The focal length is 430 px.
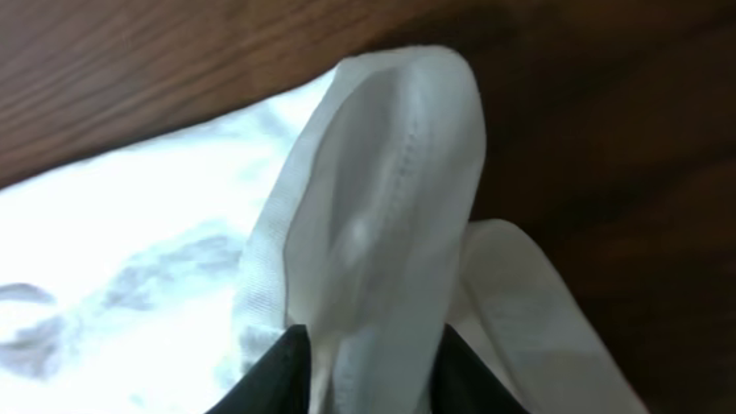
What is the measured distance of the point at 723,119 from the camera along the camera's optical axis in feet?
0.280

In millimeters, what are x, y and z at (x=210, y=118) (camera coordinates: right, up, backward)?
(-53, 30, -143)

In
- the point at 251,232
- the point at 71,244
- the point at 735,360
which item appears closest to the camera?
the point at 735,360

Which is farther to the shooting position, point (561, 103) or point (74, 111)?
point (74, 111)

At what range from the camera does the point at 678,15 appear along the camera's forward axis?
0.087 m

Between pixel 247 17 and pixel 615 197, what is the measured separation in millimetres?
118

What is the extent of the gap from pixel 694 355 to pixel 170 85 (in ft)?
0.551

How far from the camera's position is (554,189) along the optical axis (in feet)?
0.323

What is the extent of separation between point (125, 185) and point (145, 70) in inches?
1.66

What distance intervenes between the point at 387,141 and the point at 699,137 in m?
0.066

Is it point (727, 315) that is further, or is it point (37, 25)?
point (37, 25)

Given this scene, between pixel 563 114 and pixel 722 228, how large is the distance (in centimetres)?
3.9

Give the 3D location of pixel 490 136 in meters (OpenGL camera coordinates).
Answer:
(0.030, 0.017, -0.105)

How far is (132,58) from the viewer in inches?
6.15

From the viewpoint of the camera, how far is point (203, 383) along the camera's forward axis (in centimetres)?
14.4

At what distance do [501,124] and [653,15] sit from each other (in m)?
0.038

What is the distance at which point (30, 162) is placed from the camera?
0.595 feet

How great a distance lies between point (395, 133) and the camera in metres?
0.103

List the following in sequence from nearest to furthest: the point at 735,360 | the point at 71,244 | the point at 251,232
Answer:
the point at 735,360 → the point at 251,232 → the point at 71,244

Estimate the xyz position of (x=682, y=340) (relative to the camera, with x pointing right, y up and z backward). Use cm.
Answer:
(6.6, -2.8, -8.9)

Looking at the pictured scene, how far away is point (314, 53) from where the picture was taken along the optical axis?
12.6 centimetres

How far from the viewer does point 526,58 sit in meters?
0.100

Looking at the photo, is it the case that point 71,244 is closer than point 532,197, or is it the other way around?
point 532,197
